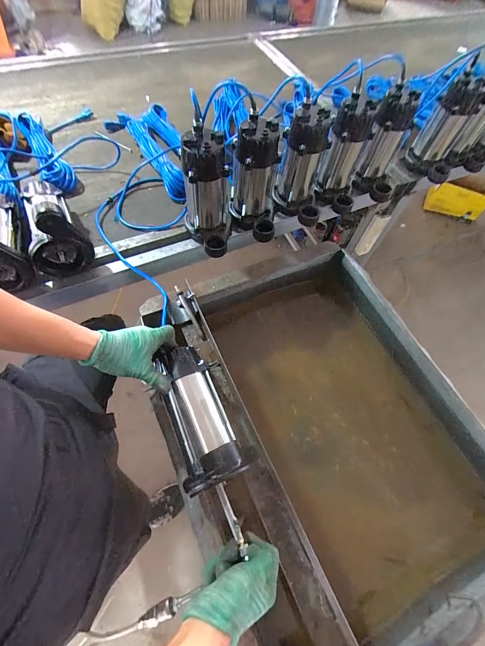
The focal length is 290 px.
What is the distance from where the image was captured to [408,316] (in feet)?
5.55

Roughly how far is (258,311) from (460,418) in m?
0.53

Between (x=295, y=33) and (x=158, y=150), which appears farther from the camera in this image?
(x=295, y=33)

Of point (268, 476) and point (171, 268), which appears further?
point (171, 268)

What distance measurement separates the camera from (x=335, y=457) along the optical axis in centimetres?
73.1

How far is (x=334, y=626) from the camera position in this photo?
17.13 inches

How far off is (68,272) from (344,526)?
0.87 metres

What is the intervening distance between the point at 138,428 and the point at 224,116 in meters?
1.35

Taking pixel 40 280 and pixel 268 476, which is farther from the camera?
pixel 40 280

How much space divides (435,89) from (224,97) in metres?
0.65

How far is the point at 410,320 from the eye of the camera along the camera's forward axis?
1.69 m

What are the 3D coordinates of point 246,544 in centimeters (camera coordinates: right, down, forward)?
(0.6, 31.6, 41.5)

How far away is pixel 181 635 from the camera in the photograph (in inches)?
12.92

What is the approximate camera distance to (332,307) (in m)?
0.86

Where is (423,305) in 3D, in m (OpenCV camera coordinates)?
(1.075, -0.103, 1.736)

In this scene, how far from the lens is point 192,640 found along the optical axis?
1.050 ft

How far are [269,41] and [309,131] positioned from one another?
124.5 centimetres

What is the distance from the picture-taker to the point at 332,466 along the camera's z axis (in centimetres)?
71.8

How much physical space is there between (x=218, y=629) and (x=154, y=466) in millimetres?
1101

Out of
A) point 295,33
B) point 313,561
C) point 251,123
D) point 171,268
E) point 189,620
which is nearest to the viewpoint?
point 189,620

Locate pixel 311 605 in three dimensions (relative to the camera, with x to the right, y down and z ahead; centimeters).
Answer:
(10.8, 44.2, 45.6)

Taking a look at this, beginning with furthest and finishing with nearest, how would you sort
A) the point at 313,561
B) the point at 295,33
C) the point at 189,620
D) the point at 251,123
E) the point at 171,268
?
1. the point at 295,33
2. the point at 171,268
3. the point at 251,123
4. the point at 313,561
5. the point at 189,620

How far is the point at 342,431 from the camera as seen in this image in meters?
0.76
